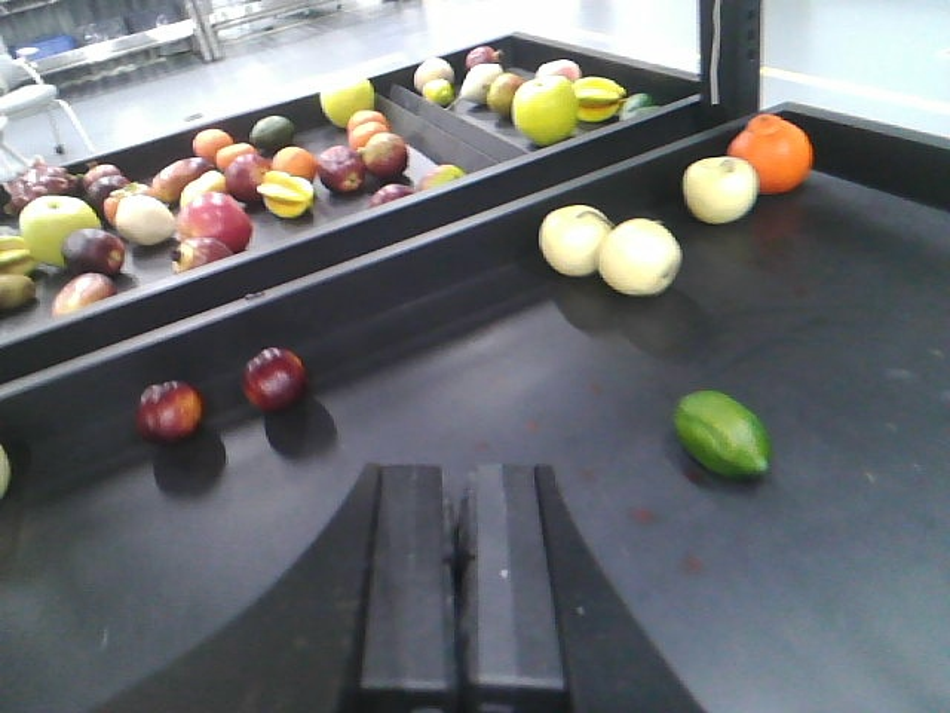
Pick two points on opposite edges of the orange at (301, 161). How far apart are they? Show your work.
Actual size ≈ 7.1 cm
Edge pixels: (275, 155), (316, 166)
Size in the image = √((316 - 275)² + (166 - 155)²) = 42 px
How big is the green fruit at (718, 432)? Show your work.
Actual size ≈ 7.9 cm
Edge pixels: (680, 403), (766, 468)
Size in the image = √((766 - 680)² + (468 - 403)²) = 108 px
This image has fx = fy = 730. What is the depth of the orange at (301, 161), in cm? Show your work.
Distance from the camera = focal length · actual size / size in the image = 730 · 7.1 / 42 = 123.4 cm
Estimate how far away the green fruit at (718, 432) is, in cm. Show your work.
Distance from the camera = focal length · actual size / size in the image = 730 · 7.9 / 108 = 53.4 cm
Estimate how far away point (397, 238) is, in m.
0.975
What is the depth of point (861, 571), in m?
0.482
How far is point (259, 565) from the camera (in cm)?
59.0
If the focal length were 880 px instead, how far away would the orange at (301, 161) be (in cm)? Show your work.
Distance from the camera = focal length · actual size / size in the image = 880 · 7.1 / 42 = 148.8 cm
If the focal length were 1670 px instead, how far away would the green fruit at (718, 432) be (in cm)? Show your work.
Distance from the camera = focal length · actual size / size in the image = 1670 · 7.9 / 108 = 122.2 cm
